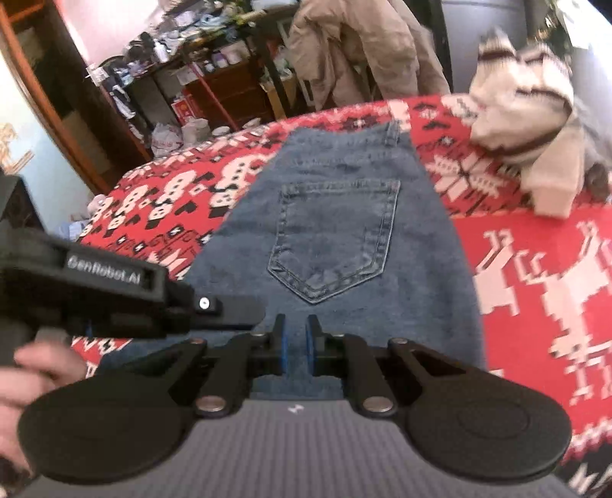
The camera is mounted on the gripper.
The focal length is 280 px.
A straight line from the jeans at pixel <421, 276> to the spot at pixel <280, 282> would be 0.112 m long.
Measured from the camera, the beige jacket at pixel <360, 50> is 0.837 m away.
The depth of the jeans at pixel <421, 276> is 0.186 m.
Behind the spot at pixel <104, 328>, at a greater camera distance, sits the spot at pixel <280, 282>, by 0.116 m.
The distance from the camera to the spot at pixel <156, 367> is 0.068 m.
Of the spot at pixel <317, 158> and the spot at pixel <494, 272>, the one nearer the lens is the spot at pixel <494, 272>.
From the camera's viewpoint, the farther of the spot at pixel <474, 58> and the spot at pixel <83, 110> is the spot at pixel <83, 110>.
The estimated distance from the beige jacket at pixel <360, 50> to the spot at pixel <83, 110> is 2.655 m.
